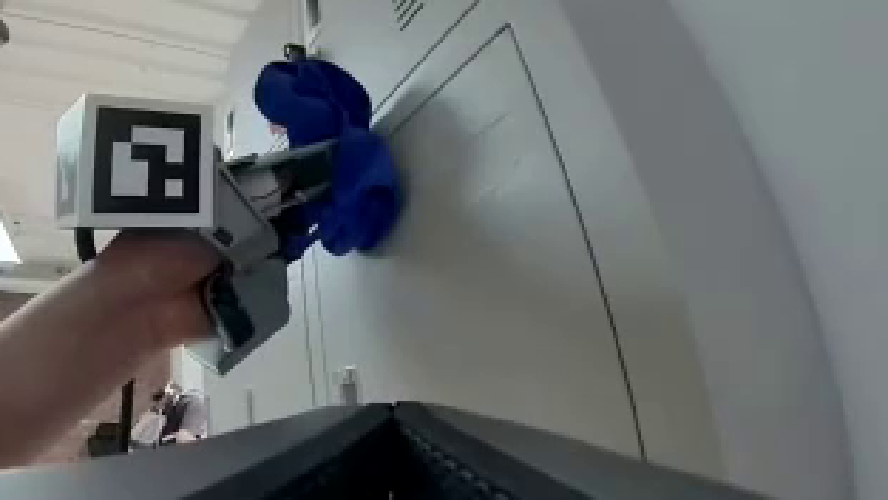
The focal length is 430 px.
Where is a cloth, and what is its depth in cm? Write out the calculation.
Location: (316, 103)
Edges: (313, 61), (348, 251)
Size in pixels = sqrt((348 - 313)^2 + (251 - 61)^2) = 193 px
Real size ≈ 13.4 cm
Distance = focal length * real size / size in pixels = 430 * 13.4 / 193 = 29.9 cm
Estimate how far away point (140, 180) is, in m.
0.19
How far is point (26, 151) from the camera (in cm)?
238.8
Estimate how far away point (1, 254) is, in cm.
313.2
